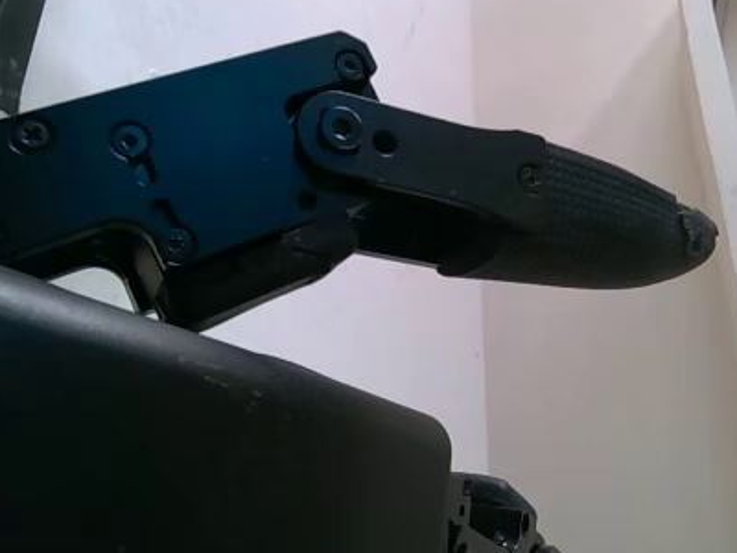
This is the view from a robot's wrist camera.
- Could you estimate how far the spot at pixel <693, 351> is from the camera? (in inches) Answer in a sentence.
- From the viewpoint of this photo, the spot at pixel <693, 351> is 28.0 in away.
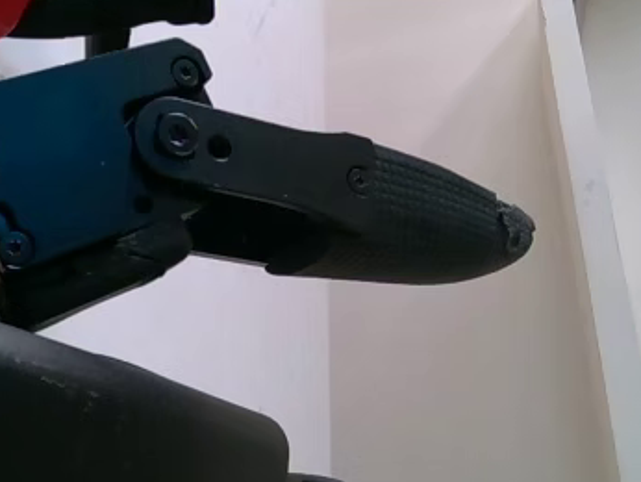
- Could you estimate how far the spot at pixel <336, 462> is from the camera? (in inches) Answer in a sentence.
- From the viewpoint of this photo, the spot at pixel <336, 462> is 28.3 in away.
